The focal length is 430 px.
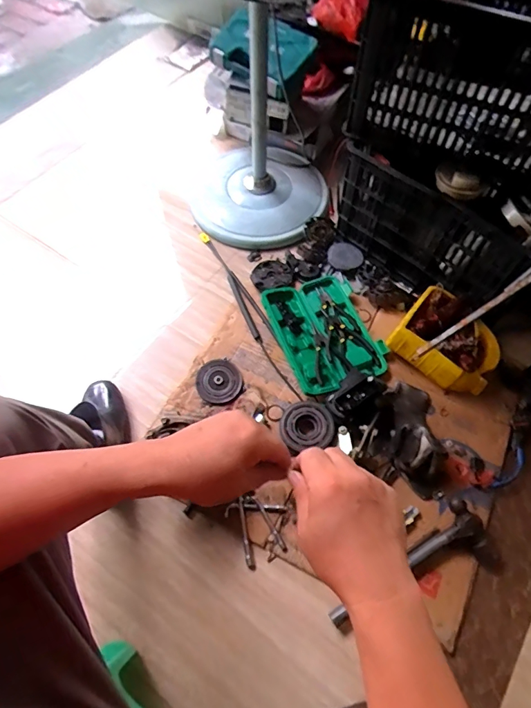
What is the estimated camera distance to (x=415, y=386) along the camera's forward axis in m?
0.971

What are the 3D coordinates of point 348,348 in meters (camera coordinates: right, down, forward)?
(0.193, -0.014, 1.009)

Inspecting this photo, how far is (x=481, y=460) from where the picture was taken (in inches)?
34.98

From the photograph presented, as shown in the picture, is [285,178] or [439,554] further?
[285,178]

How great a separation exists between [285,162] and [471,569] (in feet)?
3.574

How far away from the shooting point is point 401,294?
105.1 cm

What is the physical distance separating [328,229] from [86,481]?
3.342 feet

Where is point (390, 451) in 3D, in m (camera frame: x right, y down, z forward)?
(0.246, 0.192, 0.852)

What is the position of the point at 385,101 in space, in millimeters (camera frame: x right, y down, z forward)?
(252, -531, 906)

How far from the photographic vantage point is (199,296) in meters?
1.104

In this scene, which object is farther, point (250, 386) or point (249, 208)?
point (249, 208)

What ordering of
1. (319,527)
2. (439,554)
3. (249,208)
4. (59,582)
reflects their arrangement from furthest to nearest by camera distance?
(249,208)
(439,554)
(59,582)
(319,527)

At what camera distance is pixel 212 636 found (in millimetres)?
764

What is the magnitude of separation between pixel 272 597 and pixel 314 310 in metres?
0.622

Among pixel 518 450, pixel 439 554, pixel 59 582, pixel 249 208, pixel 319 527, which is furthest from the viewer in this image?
pixel 249 208

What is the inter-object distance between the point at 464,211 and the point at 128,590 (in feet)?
3.259

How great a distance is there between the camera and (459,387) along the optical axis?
924 mm

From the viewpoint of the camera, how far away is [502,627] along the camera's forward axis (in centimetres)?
77.5

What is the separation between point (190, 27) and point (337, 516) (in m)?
2.229

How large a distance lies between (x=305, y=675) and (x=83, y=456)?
0.613 metres

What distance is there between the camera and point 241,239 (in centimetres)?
115.1

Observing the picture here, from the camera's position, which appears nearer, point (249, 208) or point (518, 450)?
point (518, 450)

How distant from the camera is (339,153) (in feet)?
3.428
